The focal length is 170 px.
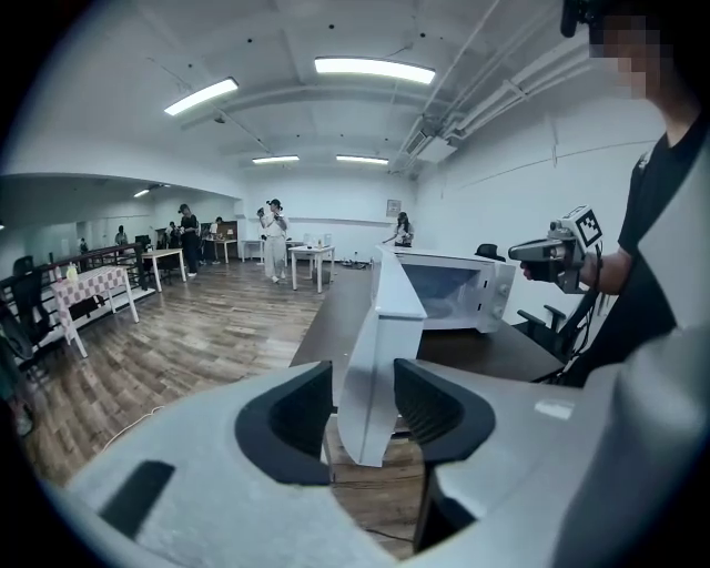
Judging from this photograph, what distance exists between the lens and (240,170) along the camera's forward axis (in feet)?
12.951

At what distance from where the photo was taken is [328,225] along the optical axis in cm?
522.5

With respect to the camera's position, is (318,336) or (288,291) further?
(288,291)

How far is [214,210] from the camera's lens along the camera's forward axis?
422.7 centimetres

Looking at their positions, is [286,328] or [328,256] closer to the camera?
[286,328]

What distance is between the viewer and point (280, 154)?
12.767 feet

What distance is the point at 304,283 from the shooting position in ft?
11.212

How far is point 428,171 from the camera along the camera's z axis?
397.1 centimetres

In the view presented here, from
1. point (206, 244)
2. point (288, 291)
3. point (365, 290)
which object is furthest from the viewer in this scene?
point (206, 244)

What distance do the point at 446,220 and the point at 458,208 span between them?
47.2 centimetres

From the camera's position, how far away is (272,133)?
2.920 m

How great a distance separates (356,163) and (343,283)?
4.791 m

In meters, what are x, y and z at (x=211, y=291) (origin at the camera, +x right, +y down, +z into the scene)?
(-2.714, 0.198, 2.472)

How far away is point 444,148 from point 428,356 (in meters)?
3.668

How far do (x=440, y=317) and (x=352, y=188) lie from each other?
5.283 meters

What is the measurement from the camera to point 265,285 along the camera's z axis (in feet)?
10.067

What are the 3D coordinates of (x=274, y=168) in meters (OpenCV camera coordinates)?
(-2.720, -3.593, 4.419)
